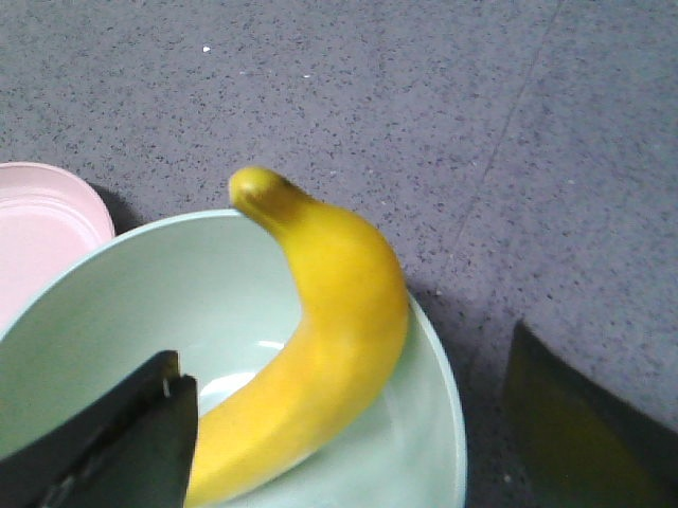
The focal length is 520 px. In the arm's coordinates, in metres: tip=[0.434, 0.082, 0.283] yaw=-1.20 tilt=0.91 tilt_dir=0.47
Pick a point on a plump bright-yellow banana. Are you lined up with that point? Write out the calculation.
Plump bright-yellow banana: pixel (340, 357)
Going straight down, the gripper lands at: (388, 473)
Offset right in the image ~ -0.010 m
Offset up in the image ~ 0.027 m
Image right, in the arm's axes = (cos(yaw), sin(yaw)) = (cos(-1.20), sin(-1.20)) = (0.362, -0.932)
Image up, in the arm's axes = (-sin(yaw), cos(yaw)) = (0.932, 0.362)
Move = offset right * image right + offset up * image up = -0.010 * (0.362, -0.932) + 0.027 * (0.932, 0.362) = (0.022, 0.019) m
Goal = tip + move = (0.434, 0.082) + (0.022, 0.019) = (0.456, 0.101) m
Length of the move = sqrt(0.022**2 + 0.019**2) = 0.029 m
Lined up (within 0.02 m)? 0.029 >= 0.02, so no
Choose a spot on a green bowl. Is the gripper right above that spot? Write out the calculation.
Green bowl: pixel (196, 285)
Going straight down, the gripper lands at: (388, 473)
Offset right in the image ~ -0.088 m
Offset up in the image ~ 0.086 m
Image right, in the arm's axes = (cos(yaw), sin(yaw)) = (cos(-1.20), sin(-1.20)) = (0.362, -0.932)
Image up, in the arm's axes = (-sin(yaw), cos(yaw)) = (0.932, 0.362)
Move = offset right * image right + offset up * image up = -0.088 * (0.362, -0.932) + 0.086 * (0.932, 0.362) = (0.048, 0.113) m
Goal = tip + move = (0.434, 0.082) + (0.048, 0.113) = (0.482, 0.195) m
Length of the move = sqrt(0.048**2 + 0.113**2) = 0.123 m
Lined up (within 0.02 m)? 0.123 >= 0.02, so no
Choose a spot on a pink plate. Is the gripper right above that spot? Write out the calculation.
Pink plate: pixel (55, 219)
Going straight down, the gripper lands at: (388, 473)
Offset right in the image ~ -0.214 m
Offset up in the image ~ 0.167 m
Image right, in the arm's axes = (cos(yaw), sin(yaw)) = (cos(-1.20), sin(-1.20)) = (0.362, -0.932)
Image up, in the arm's axes = (-sin(yaw), cos(yaw)) = (0.932, 0.362)
Move = offset right * image right + offset up * image up = -0.214 * (0.362, -0.932) + 0.167 * (0.932, 0.362) = (0.078, 0.260) m
Goal = tip + move = (0.434, 0.082) + (0.078, 0.260) = (0.512, 0.342) m
Length of the move = sqrt(0.078**2 + 0.260**2) = 0.271 m
Lined up (within 0.02 m)? 0.271 >= 0.02, so no
